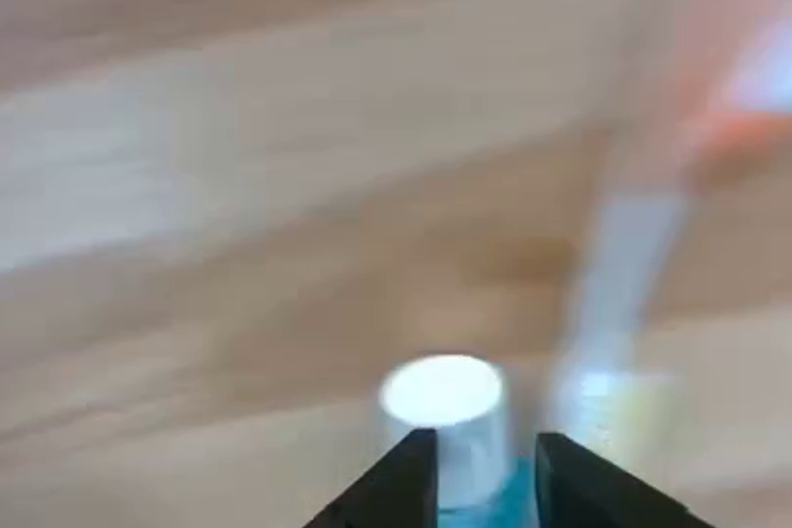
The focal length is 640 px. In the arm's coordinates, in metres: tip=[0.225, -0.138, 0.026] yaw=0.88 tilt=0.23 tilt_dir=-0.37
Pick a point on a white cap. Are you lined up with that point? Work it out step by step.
White cap: pixel (444, 391)
Going straight down, the gripper lands at: (477, 406)
Error right in the picture: about -0.006 m
Error up in the picture: about 0.001 m
Picture right, in the arm's axes = (cos(yaw), sin(yaw)) = (cos(0.88), sin(0.88)) = (0.637, 0.771)
Picture up, in the arm's axes = (-sin(yaw), cos(yaw)) = (-0.771, 0.637)
Move = error right * picture right + error up * picture up = -0.006 * (0.637, 0.771) + 0.001 * (-0.771, 0.637) = (-0.005, -0.004) m
Target = tip + move = (0.225, -0.138) + (-0.005, -0.004) = (0.220, -0.142) m
Distance to move = sqrt((-0.005)^2 + (-0.004)^2) = 0.006 m
Lined up (within 0.02 m)? 0.006 < 0.02, so yes
